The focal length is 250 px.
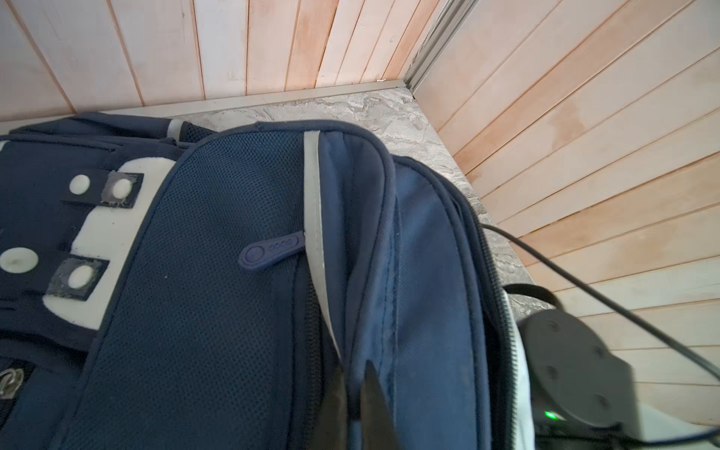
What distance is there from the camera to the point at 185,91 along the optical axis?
36.0 centimetres

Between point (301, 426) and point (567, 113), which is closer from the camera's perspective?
point (301, 426)

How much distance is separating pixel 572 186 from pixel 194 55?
2.225 feet

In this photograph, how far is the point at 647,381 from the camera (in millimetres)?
518

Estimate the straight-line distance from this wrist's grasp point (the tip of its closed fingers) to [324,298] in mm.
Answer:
29

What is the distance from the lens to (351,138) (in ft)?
0.466

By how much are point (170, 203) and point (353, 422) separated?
0.148 m

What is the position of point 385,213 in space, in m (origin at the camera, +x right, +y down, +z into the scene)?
(0.014, -0.007, 0.107)

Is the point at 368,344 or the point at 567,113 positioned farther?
the point at 567,113

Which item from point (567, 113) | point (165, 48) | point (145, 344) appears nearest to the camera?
point (145, 344)

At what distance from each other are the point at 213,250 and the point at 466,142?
2.077 feet

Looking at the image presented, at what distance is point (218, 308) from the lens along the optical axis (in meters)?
0.126

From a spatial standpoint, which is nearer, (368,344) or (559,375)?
(368,344)

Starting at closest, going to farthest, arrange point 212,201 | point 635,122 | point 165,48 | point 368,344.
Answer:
point 368,344
point 212,201
point 165,48
point 635,122

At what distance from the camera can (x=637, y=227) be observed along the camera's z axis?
1.480ft

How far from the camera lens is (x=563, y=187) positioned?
1.671ft

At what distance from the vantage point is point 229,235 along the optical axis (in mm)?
140

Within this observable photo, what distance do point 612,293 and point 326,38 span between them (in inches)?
28.13

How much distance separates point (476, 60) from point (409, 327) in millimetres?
625

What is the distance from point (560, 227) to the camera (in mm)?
536

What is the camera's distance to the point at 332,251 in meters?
0.114

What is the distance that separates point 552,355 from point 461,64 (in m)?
0.603

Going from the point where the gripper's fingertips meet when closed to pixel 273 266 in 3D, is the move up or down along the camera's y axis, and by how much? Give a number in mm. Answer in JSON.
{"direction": "up", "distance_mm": 34}

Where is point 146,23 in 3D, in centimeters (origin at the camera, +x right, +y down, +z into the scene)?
(-22.8, -21.4, 27.7)

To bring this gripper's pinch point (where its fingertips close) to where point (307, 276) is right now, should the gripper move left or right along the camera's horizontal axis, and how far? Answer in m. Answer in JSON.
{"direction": "left", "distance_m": 0.022}

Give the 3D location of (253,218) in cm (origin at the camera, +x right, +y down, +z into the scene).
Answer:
(-5.6, -0.6, 14.2)

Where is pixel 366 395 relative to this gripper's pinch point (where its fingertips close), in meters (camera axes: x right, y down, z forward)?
(0.005, -0.005, -0.020)
